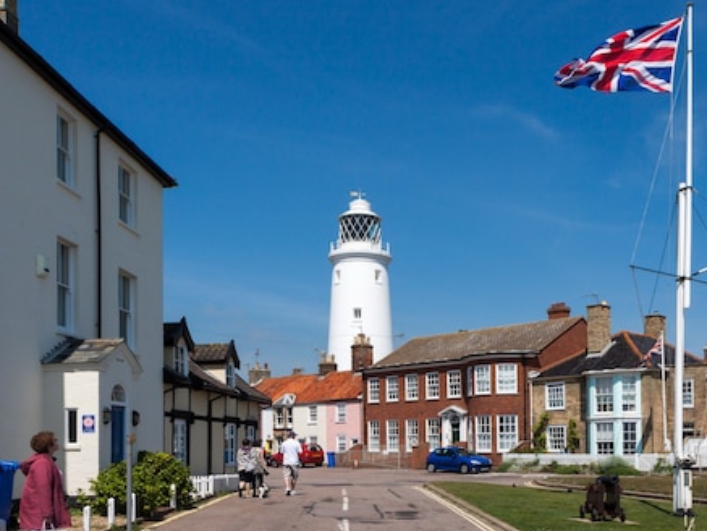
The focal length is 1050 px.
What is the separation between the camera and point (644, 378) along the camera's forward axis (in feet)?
178

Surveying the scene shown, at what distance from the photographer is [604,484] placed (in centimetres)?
2141

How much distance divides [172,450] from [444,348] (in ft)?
127

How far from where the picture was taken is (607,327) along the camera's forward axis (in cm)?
5891

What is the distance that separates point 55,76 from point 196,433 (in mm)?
14908

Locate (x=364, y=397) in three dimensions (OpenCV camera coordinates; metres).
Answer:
(0.77, 8.98, 71.76)

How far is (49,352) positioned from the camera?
2144 cm

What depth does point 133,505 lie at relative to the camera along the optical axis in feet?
64.8

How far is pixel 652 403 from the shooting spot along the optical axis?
5444 cm

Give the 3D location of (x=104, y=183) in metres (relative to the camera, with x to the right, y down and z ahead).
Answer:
(-5.96, -1.95, 25.11)

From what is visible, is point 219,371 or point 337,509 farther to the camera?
point 219,371

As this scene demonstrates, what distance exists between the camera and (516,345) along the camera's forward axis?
204 feet

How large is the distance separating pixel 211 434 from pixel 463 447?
95.4 ft

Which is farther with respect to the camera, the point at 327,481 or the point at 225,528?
the point at 327,481

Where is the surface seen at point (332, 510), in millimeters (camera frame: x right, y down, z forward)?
(-480, 5603, 24140)

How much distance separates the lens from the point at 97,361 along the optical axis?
2105 cm

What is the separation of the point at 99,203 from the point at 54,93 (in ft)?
11.1

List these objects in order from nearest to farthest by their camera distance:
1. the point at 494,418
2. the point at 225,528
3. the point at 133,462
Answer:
1. the point at 225,528
2. the point at 133,462
3. the point at 494,418

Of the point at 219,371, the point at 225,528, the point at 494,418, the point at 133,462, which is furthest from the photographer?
the point at 494,418

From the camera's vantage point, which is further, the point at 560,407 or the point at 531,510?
the point at 560,407

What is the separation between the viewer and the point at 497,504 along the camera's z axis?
26303mm

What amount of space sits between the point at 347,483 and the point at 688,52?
23157mm

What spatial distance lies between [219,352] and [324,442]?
1648 inches
